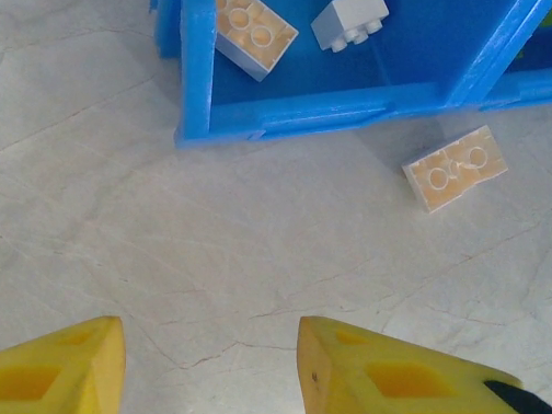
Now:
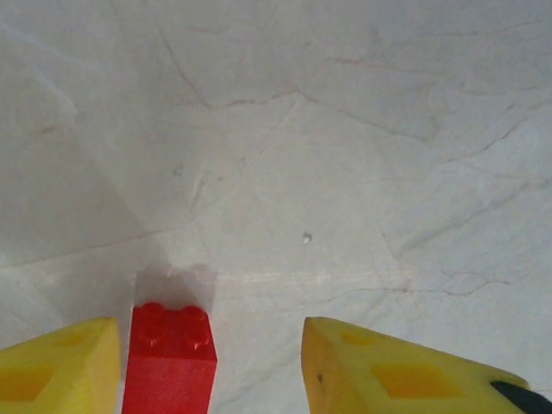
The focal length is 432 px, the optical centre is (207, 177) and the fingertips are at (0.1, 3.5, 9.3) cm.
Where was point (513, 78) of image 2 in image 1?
[372, 294]
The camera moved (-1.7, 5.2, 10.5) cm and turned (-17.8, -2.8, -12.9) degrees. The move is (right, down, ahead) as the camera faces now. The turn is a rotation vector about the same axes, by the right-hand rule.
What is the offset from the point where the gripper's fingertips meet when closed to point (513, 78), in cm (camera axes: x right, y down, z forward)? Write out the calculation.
Match in image 1: (372, 294)
Lens distortion: small
With the camera's turn undone = (372, 294) rotated by (17.8, 2.8, 12.9) degrees = (373, 194)
Disparity in x = 373 - 513 = -140 px
Pixels from centre = 373 - 207 = 166 px
Depth = (focal length × move right - pixels from centre × move ahead) / disparity = (432 × (-1.7) - 166 × 10.5) / (-140) = (-734.4 - 1743) / (-140) = -2477.4 / (-140) = 17.7 cm
Right of the camera ≈ 12.8 cm
Down from the camera ≈ -4.1 cm
Offset = (right, down, depth) - fingertips = (12.8, -4.1, 17.7) - (0.1, 3.5, 9.3) = (12.7, -7.6, 8.4) cm
Would the fingertips close on that exact spot? no
